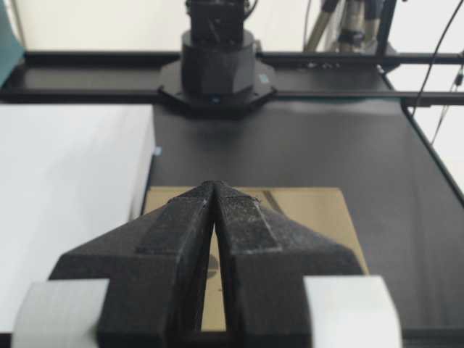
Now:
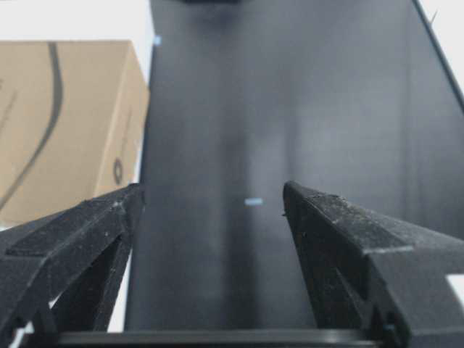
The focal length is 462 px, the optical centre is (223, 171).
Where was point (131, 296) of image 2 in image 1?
out of view
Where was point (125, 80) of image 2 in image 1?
[119, 168]
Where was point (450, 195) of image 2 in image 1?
out of view
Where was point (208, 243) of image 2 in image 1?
out of view
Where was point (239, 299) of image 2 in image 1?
out of view
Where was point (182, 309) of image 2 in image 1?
out of view
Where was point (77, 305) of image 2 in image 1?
on the gripper
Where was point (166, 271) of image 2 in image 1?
out of view
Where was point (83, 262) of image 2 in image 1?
on the gripper
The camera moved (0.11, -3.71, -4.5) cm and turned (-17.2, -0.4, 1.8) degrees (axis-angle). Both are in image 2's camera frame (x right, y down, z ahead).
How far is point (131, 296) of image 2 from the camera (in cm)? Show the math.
In image 1: out of view, so can't triangulate
Depth by eye ≈ 47.4 cm
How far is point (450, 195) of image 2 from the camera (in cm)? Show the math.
In image 1: out of view, so can't triangulate
Depth by eye ≈ 53.4 cm
